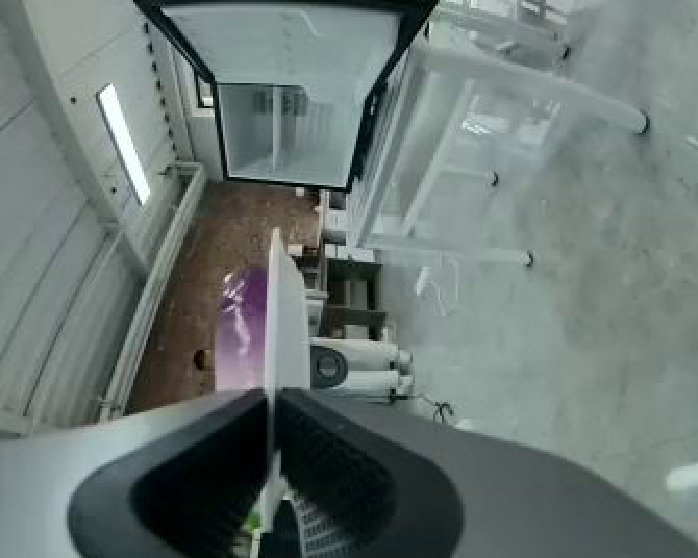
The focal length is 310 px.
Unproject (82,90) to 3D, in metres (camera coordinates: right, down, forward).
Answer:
(-2.125, -1.533, 1.702)

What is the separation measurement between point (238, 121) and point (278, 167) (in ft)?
0.721

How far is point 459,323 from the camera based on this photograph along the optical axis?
1893 millimetres

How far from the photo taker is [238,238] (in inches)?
157.13

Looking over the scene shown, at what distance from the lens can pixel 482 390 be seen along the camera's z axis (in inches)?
62.62

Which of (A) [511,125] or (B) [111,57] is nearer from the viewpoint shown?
(A) [511,125]

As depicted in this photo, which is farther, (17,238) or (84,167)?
(84,167)

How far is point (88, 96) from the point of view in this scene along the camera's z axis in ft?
5.923

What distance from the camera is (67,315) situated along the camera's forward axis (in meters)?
2.074

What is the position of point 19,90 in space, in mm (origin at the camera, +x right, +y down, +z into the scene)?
(-2061, -1191, 1103)

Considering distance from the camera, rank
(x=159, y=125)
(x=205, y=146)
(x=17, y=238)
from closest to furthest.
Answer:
(x=17, y=238) < (x=159, y=125) < (x=205, y=146)

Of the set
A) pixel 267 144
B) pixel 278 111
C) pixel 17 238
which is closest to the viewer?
pixel 278 111

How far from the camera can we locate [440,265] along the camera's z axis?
2.200 meters

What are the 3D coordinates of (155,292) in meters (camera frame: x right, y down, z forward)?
(-2.157, 0.196, 3.116)

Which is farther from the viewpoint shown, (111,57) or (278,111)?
(111,57)

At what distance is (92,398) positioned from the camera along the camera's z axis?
2541 mm

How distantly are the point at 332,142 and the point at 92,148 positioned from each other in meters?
2.426

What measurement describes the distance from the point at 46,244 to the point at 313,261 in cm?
278.5

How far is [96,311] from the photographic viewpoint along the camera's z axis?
8.293 feet

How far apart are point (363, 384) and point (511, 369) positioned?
1235mm

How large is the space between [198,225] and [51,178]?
7.725 ft

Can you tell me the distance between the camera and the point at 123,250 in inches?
111.39

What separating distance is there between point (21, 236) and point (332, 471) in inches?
103.10
